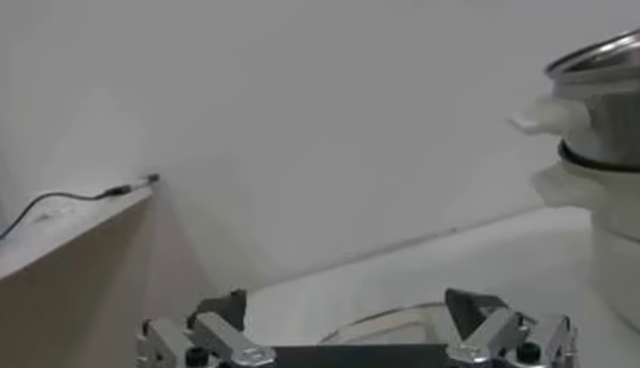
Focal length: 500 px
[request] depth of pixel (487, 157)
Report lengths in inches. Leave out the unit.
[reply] 28.2
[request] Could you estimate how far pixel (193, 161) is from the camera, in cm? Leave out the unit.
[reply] 76.3
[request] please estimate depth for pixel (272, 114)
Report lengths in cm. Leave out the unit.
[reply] 73.2
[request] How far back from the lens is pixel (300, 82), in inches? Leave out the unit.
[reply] 28.2
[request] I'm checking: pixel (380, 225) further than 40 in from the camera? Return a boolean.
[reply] false
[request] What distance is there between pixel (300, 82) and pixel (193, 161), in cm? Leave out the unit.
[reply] 20.3
